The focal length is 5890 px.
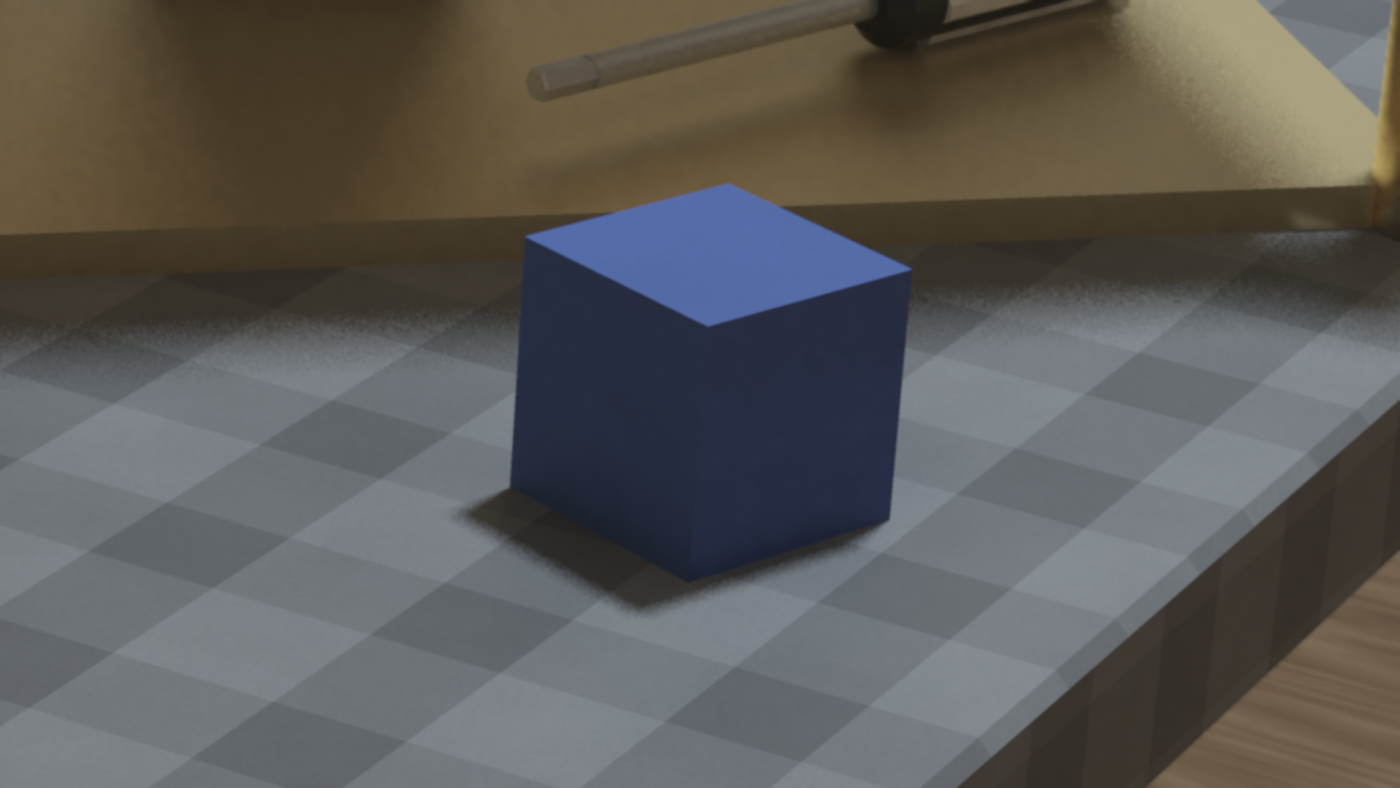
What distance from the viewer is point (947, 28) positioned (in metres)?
0.901

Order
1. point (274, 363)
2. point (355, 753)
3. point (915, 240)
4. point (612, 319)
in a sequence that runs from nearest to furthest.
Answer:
point (355, 753)
point (612, 319)
point (274, 363)
point (915, 240)

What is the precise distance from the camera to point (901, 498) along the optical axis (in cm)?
76.3

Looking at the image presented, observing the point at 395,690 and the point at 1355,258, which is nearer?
the point at 395,690

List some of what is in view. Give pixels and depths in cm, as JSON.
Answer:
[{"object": "cube", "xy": [709, 380], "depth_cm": 72.4}]

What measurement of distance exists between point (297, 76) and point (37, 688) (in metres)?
0.196

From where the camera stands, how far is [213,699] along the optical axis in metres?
0.696

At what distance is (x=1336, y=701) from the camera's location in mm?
2277

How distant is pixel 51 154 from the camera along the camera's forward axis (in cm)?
83.6

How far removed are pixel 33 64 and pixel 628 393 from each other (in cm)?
16.9

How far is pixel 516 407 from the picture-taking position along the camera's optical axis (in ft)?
2.471

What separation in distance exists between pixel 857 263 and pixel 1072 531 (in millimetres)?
46

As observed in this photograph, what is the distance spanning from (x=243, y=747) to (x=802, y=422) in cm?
9.3

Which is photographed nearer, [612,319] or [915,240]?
[612,319]

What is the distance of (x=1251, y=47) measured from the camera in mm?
914

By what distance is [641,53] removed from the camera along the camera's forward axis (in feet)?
2.829

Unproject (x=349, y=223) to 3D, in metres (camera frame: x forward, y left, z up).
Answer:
(0.821, 0.049, 0.024)

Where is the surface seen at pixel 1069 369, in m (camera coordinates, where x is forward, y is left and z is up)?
(0.807, -0.051, 0.003)
